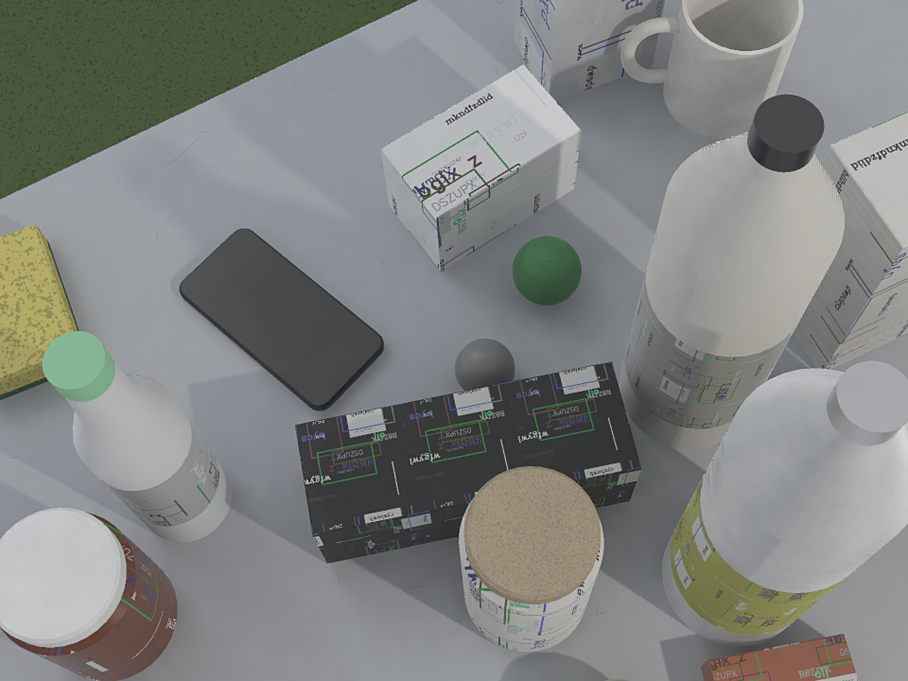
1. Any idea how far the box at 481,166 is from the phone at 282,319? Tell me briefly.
Approximately 17.1 cm.
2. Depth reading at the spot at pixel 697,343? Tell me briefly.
Roughly 64.9 cm from the viewpoint.
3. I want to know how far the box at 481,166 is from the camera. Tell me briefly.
That's 79.6 cm.
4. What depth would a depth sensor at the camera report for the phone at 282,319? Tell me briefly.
It's about 83.2 cm away.
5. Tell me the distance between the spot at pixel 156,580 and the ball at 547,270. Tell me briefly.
31.2 cm or so.
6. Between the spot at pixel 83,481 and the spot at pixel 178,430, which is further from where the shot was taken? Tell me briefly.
I'd go with the spot at pixel 83,481.
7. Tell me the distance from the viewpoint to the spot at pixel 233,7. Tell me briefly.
The camera is 178.6 cm from the spot at pixel 233,7.
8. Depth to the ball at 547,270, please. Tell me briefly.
80.0 cm, roughly.
